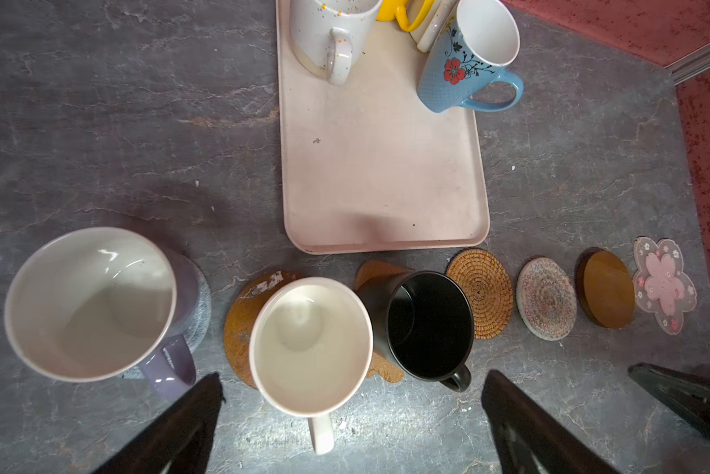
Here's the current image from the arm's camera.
The lateral move that lines the hand up with the lilac cup at (91,303) is 20.4cm left.
The lateral move that lines the hand up with the amber disc at (238,324) is 10.7cm left.
The lateral move that lines the hand up with the white cup at (310,345) is 3.9cm left.
The lateral move that lines the hand up with the rattan at (481,293) is 17.1cm right.
The forward offset of the white cup at (310,345) from the gripper's fingertips along the approach axis is 13.0cm.
From the viewpoint of this photo, the rattan at (481,293) is 34.8cm away.
